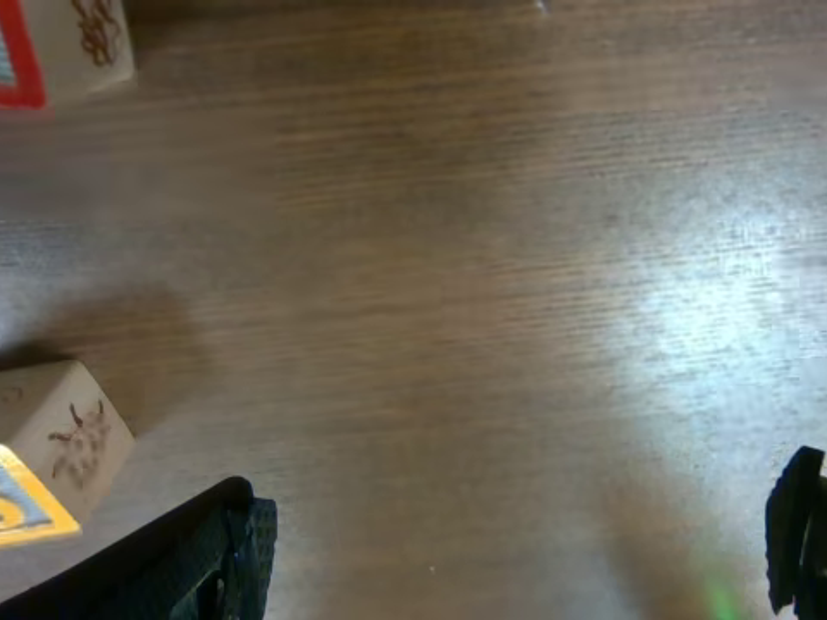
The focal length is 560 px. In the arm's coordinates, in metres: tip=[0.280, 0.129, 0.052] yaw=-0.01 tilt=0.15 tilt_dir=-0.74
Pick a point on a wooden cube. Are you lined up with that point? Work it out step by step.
Wooden cube: pixel (38, 438)
Spot straight below the gripper: (464, 312)
Error right in the picture ≈ -0.099 m
Error up in the picture ≈ -0.013 m
Picture right, in the arm's axes = (cos(yaw), sin(yaw)) = (cos(-0.01), sin(-0.01)) = (1.000, -0.010)
Picture up, in the arm's axes = (-sin(yaw), cos(yaw)) = (0.010, 1.000)
Move = error right × picture right + error up × picture up = -0.099 × (1.000, -0.010) + (-0.013) × (0.010, 1.000) = (-0.099, -0.012) m
New position = tip + move = (0.280, 0.129) + (-0.099, -0.012) = (0.181, 0.117) m
Distance to move = √((-0.099)² + (-0.012)²) = 0.100 m
Lined up (within 0.02 m)? 0.100 ≥ 0.02, so no
